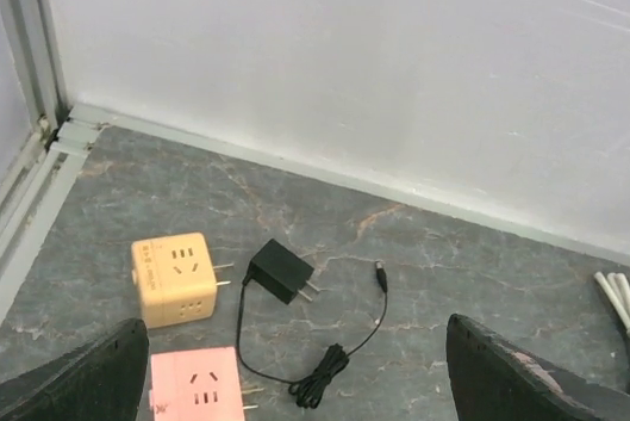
In OpenGL-style texture coordinates with v = 0 at the bottom of the image, which has the greater v, the loose black charger or the pink cube socket at <198, 395>?
the loose black charger
Reading across the image the way English is read, which one comes later, the yellow cube socket at <173, 279> or the loose black charger?
the loose black charger
If we want the loose black charger and the yellow cube socket at <173, 279> less likely to touch, which way should the loose black charger be nudged sideways in the picture, left or right?
right
